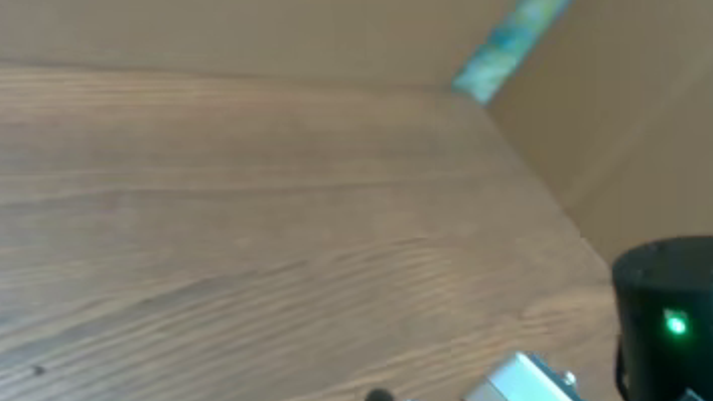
Let me know the depth of the point at (526, 136). A rough figure will do. Answer in a sentence.
The point at (526, 136) is at a depth of 101 cm.

Tell which is farther away: the point at (135, 170) or the point at (568, 277). Answer in a sentence.
Seen from the camera, of the point at (135, 170) and the point at (568, 277) the further one is the point at (568, 277).

depth from camera for the point at (232, 315)
A rough figure will do. Answer in a sentence.
The depth of the point at (232, 315) is 54 cm.

The point at (55, 97) to the point at (172, 337), how far? A rough figure will do. Answer in a sentence.
The point at (172, 337) lies at a distance from the point at (55, 97) of about 25 cm.

What's the additional depth of the point at (55, 97) compared with the point at (212, 371)? A rough figure will do. Answer in a sentence.
Taking the point at (212, 371) as the reference, the point at (55, 97) is farther away by 10 cm.

Could you estimate how far the point at (172, 337) is from the camera? A rough figure will do. Answer in a sentence.
The point at (172, 337) appears at a camera distance of 50 cm.

How far apart, point to point, are the point at (212, 371) and the point at (135, 170)? A rough figure will do. Answer in a sentence.
The Euclidean distance from the point at (212, 371) to the point at (135, 170) measures 20 cm.

So how far is the point at (526, 136) from the point at (568, 277)? A rough figure will do. Answer in a sentence.
Measured in 3D, the distance from the point at (526, 136) to the point at (568, 277) is 26 cm.

